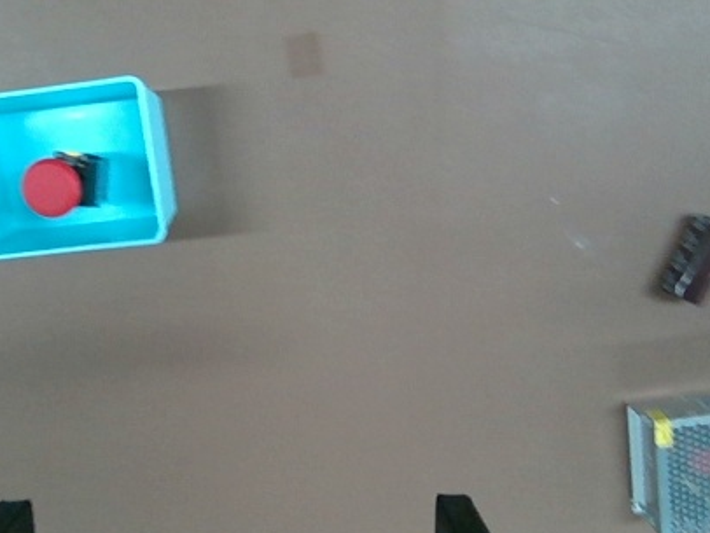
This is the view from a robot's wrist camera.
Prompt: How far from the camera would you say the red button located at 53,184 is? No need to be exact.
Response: 44 centimetres

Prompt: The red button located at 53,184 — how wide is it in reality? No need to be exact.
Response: 4 centimetres

